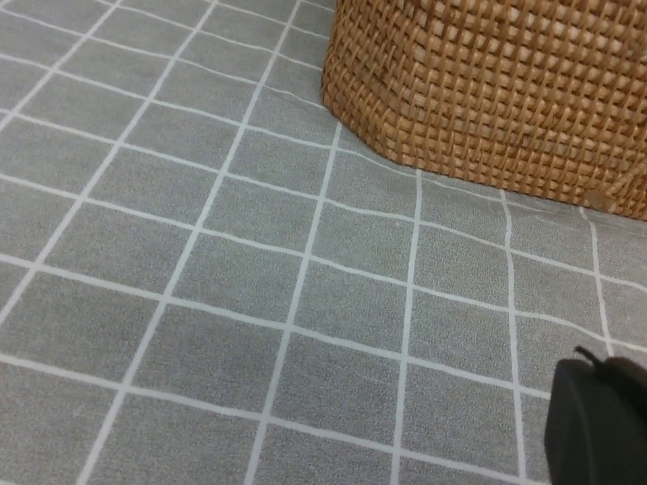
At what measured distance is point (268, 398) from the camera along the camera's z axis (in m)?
0.22

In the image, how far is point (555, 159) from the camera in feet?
1.05

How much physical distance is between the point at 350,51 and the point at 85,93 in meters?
0.14

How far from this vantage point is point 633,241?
33.0 cm

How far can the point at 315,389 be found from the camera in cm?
22.8

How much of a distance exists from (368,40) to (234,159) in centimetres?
9.2

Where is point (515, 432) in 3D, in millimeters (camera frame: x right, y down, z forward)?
(75, 74, 234)

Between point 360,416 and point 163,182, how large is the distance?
0.457 ft

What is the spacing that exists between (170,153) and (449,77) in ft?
0.46

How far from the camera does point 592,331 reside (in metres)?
0.28

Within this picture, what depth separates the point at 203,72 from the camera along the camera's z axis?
0.35 metres

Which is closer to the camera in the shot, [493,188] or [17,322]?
[17,322]

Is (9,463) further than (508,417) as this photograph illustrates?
No

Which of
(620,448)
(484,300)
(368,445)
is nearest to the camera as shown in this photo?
(620,448)

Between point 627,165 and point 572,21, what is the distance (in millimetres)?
91

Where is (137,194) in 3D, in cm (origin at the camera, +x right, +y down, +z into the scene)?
(-8.2, -2.1, 27.5)

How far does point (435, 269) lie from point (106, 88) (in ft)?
0.62

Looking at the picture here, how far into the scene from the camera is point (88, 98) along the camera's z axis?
0.31 metres

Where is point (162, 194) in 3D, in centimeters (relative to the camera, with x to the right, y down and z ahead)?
(-7.2, -2.2, 27.8)

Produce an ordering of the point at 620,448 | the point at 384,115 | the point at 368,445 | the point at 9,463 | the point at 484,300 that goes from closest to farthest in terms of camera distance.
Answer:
the point at 620,448 → the point at 9,463 → the point at 368,445 → the point at 484,300 → the point at 384,115

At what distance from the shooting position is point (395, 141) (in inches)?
12.70

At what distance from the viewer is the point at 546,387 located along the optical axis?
252 millimetres
